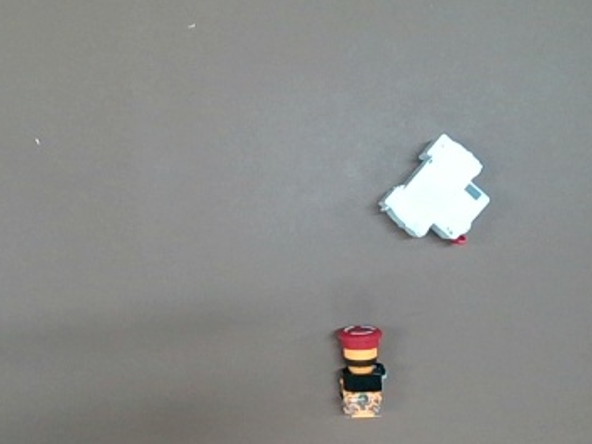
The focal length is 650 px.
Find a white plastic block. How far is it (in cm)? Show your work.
Location: (439, 199)
Opposite edges: (410, 232), (475, 156)
Size in pixels = √((475 − 410)² + (232 − 156)²) = 100 px
Physical size ≈ 8.1 cm
Depth = focal length × physical size / size in pixels = 650 × 8.1 / 100 = 52.6 cm
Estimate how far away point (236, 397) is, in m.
0.598
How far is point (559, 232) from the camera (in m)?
0.567
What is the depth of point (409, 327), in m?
0.583
